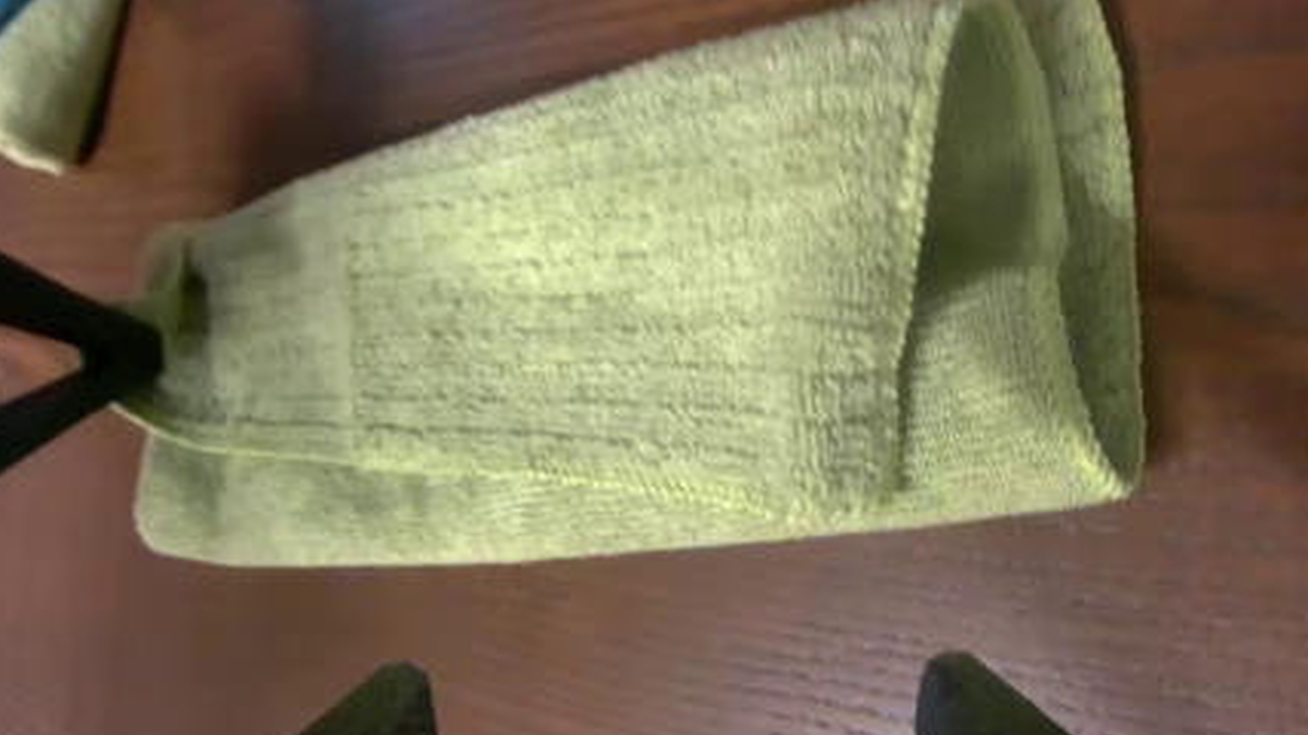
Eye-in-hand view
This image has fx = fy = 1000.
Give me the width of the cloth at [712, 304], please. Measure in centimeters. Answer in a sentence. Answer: The width across the cloth at [712, 304] works out to 9.2 centimetres.
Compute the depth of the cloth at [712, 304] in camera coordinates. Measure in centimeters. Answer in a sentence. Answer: By my estimate, the cloth at [712, 304] is 17.9 centimetres from the camera.
